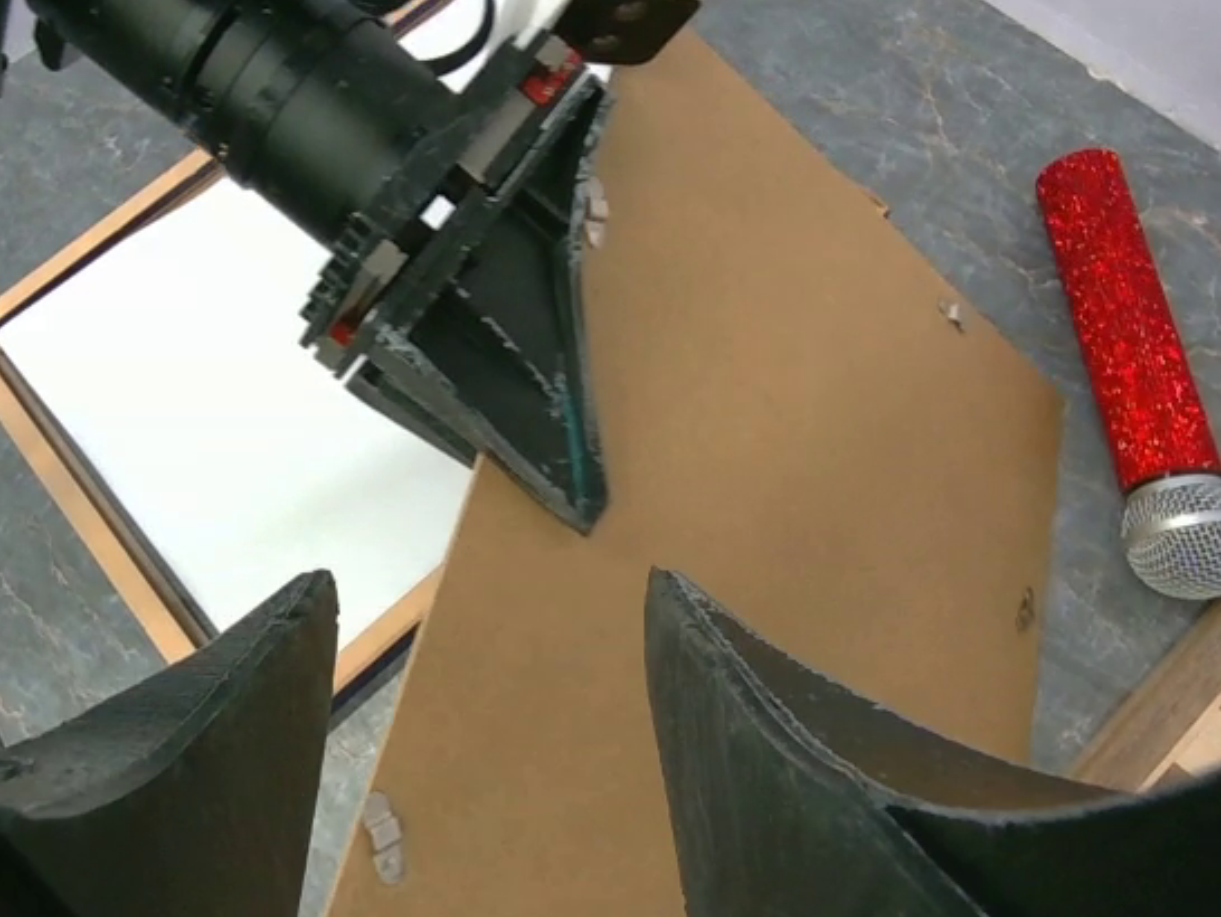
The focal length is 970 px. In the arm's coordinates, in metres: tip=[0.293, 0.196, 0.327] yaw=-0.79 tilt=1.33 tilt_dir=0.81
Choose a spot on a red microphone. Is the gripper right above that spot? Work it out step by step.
Red microphone: at (1188, 524)
Spot straight below the gripper: (559, 747)
Gap right in the image ≈ 0.255 m
Gap up in the image ≈ 0.104 m
Image right, in the arm's axes = (cos(yaw), sin(yaw)) = (cos(-0.79), sin(-0.79)) = (0.704, -0.710)
Image up, in the arm's axes = (-sin(yaw), cos(yaw)) = (0.710, 0.704)
Move = gap right · image right + gap up · image up = 0.255 · (0.704, -0.710) + 0.104 · (0.710, 0.704) = (0.253, -0.108) m
New position = tip + move = (0.293, 0.196) + (0.253, -0.108) = (0.546, 0.088) m
Distance to move = √(0.253² + (-0.108)²) = 0.275 m
Lined up (within 0.02 m)? 0.275 ≥ 0.02, so no
